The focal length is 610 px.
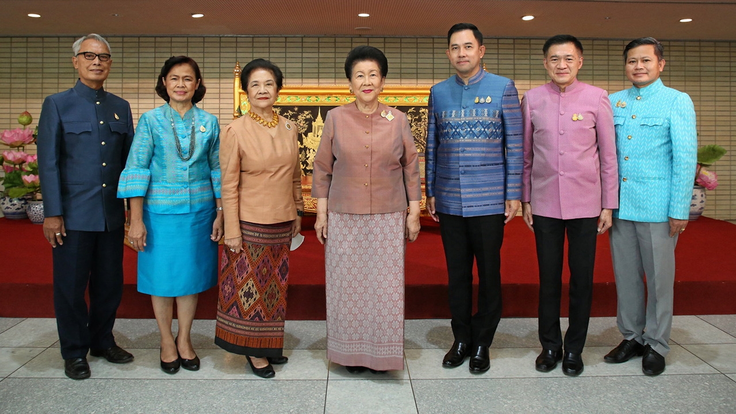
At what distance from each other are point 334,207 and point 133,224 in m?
0.91

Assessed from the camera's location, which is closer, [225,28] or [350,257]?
[350,257]

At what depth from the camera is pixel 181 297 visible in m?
2.87

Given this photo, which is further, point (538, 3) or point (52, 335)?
point (538, 3)

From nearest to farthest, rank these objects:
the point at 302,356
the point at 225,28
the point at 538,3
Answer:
the point at 302,356 → the point at 538,3 → the point at 225,28

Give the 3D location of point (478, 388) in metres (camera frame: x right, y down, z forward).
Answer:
(0.48, 0.79, 2.65)

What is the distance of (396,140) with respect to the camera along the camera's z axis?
267 cm

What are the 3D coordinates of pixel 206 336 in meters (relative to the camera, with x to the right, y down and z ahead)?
(-0.89, 0.71, 3.34)

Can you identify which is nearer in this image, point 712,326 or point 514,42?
point 712,326

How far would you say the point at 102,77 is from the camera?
9.33ft

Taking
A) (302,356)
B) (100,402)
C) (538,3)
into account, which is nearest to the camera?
(100,402)

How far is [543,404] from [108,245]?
211cm

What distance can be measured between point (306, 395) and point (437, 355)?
2.52ft

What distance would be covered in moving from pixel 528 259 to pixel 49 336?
305cm

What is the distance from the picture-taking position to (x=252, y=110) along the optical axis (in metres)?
2.72

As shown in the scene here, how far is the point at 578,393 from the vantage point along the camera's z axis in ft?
8.53

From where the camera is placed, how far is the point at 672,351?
309cm

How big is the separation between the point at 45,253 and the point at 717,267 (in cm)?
472

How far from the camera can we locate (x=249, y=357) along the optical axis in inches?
112

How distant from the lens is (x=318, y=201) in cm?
274

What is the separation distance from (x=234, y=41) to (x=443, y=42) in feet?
7.42

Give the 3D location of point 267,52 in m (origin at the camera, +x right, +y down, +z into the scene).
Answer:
(-1.08, -1.68, 6.56)

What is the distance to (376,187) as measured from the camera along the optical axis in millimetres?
2666
